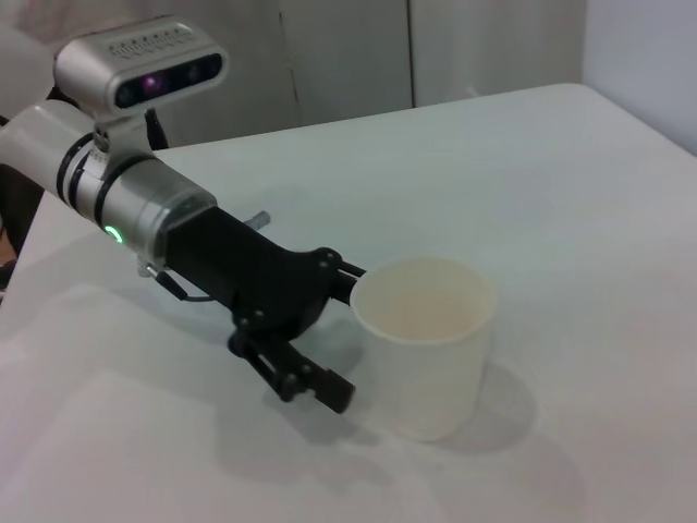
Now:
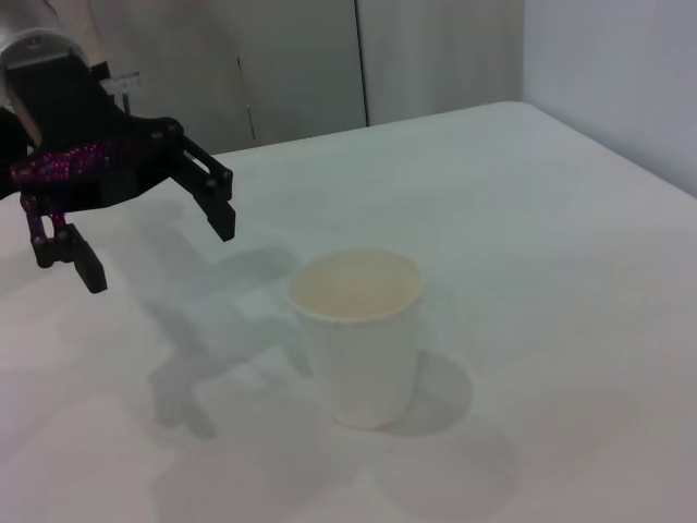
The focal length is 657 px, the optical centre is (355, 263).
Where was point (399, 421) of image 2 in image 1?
[458, 436]
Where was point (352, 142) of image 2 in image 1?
[404, 127]
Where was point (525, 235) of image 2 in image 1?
[587, 236]
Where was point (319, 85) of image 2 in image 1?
[365, 56]
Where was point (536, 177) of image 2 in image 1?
[598, 170]
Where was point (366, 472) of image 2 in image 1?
[426, 489]
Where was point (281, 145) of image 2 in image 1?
[332, 129]
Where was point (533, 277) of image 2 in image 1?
[596, 282]
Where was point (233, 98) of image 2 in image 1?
[278, 69]
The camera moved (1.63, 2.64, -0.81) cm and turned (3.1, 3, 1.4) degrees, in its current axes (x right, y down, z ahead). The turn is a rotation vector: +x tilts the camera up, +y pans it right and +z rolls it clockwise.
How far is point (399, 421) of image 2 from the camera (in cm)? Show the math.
Same point in image 1: (458, 436)
Lens distortion: small
With the camera's turn undone = (458, 436) rotated by (-3.1, -3, -1.4) degrees = (429, 471)
Disparity in y = 471 − 421 = 50 px
Pixels from centre = 471 − 263 = 208 px
Depth = (focal length × move down − pixels from centre × move ahead) / disparity = (657 × 2.64 − 208 × (-0.81)) / 50 = (1734.48 − (-168.48)) / 50 = 1902.96 / 50 = 38.1 cm
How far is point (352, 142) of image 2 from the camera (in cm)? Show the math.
Same point in image 1: (404, 127)
Lens distortion: small
With the camera's turn undone = (404, 127) rotated by (-3.1, -3, -1.4) degrees = (366, 163)
Disparity in y = 163 − 142 = 21 px
Pixels from centre = 163 − 263 = -100 px
Depth = (focal length × move down − pixels from centre × move ahead) / disparity = (657 × 2.64 − (-100) × (-0.81)) / 21 = (1734.48 − 81) / 21 = 1653.48 / 21 = 78.7 cm
